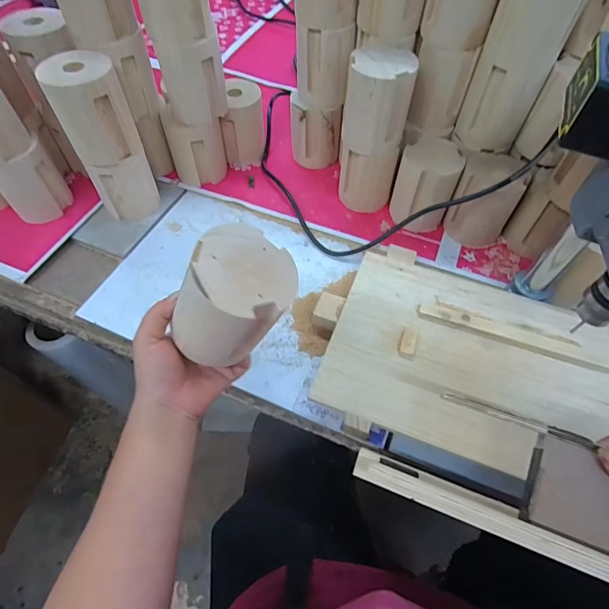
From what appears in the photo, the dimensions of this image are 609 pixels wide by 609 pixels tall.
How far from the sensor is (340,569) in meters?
0.397

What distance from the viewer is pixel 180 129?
54.2cm

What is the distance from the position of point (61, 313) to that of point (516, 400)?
1.810ft

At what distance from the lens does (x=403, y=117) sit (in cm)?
47.5

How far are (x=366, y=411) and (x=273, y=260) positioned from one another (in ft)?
0.634

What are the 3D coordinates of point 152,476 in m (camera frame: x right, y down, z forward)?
(-0.112, 0.127, 0.286)

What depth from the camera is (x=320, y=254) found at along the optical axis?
540 mm

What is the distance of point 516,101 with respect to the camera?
0.450 m

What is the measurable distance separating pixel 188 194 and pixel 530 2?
1.567ft

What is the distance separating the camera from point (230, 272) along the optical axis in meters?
0.267

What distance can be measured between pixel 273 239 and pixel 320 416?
0.259m

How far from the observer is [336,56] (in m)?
0.505

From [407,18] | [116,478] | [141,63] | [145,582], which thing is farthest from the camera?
[141,63]

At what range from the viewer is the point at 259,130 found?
0.618 metres

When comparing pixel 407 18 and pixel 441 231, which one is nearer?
pixel 407 18

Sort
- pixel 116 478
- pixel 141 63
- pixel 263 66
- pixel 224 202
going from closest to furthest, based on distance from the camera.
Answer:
1. pixel 116 478
2. pixel 141 63
3. pixel 224 202
4. pixel 263 66

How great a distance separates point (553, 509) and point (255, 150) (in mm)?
597

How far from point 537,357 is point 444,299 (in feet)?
0.374

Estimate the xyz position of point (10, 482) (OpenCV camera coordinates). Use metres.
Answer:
(-0.712, 0.430, 0.937)

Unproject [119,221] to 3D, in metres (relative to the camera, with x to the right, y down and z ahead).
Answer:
(-0.273, -0.123, 0.571)

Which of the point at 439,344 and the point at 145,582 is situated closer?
the point at 145,582

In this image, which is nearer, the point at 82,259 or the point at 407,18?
the point at 407,18

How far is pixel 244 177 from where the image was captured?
62.1cm
